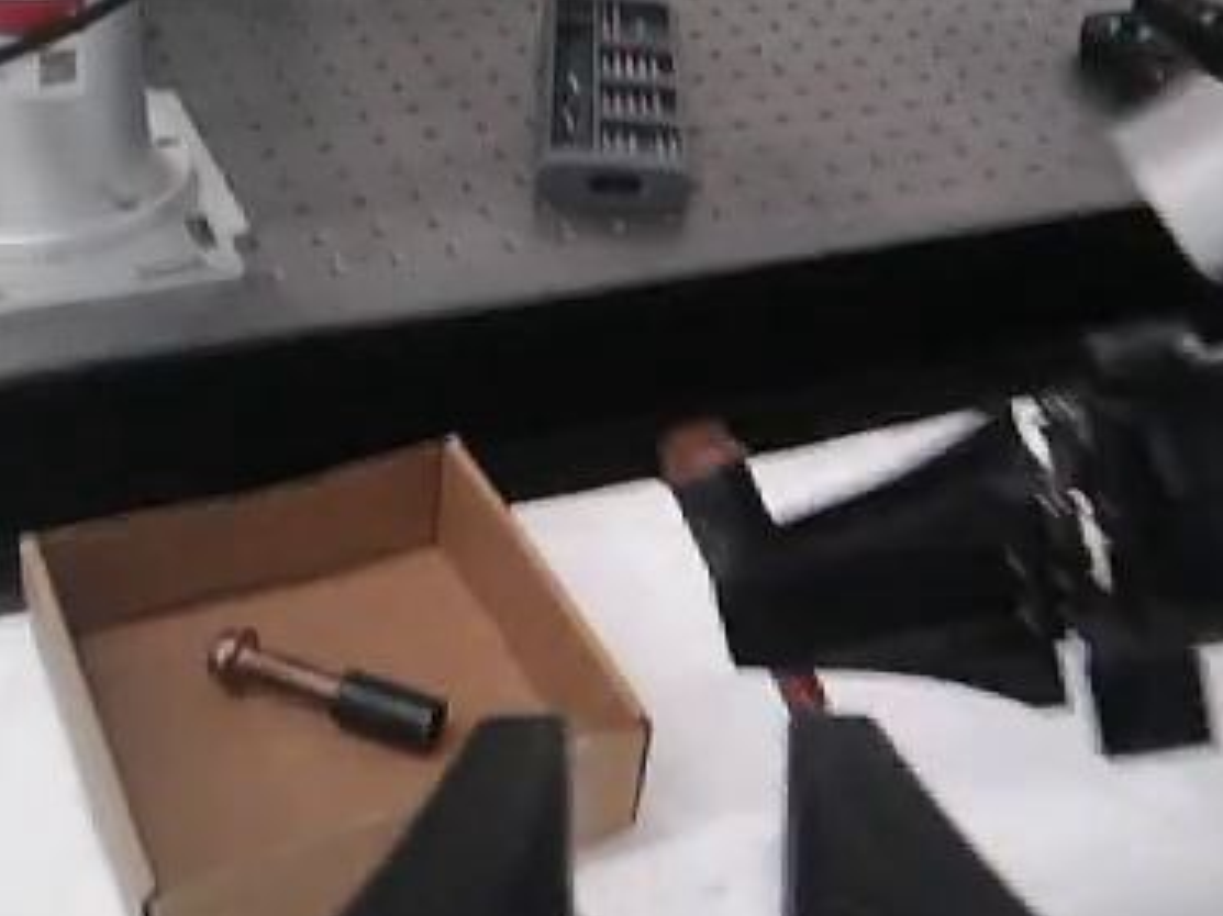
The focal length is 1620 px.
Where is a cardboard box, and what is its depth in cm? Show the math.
Location: (242, 812)
Opposite edges: (82, 775), (569, 599)
Span in the image = √((569 - 82)² + (775 - 599)²) = 518 px
Real span ≈ 15.3 cm
Depth = focal length × real span / span in the image = 1620 × 15.3 / 518 = 47.8 cm
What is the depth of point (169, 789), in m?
0.500
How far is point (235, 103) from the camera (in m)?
0.741
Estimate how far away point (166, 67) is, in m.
0.762
